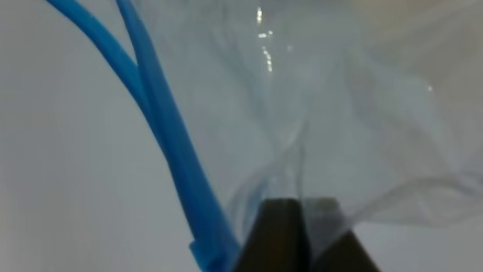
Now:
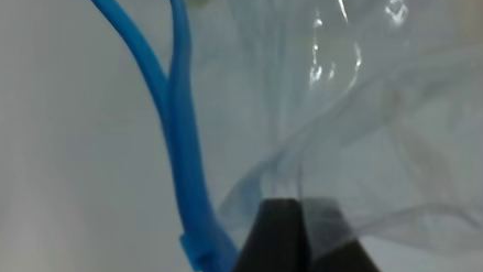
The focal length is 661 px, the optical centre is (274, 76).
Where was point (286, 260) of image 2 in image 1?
on the gripper
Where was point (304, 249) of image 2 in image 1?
on the gripper
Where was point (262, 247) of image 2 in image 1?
on the gripper
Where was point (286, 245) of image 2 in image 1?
on the gripper
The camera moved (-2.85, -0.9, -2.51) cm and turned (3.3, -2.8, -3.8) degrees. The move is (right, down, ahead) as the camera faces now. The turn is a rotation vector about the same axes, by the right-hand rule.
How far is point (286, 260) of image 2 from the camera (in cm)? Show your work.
Same point in image 1: it moves with the camera, so can't triangulate
Depth ≈ 9.3 cm
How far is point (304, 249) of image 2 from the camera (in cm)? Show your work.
Same point in image 1: it moves with the camera, so can't triangulate
Depth ≈ 9.9 cm
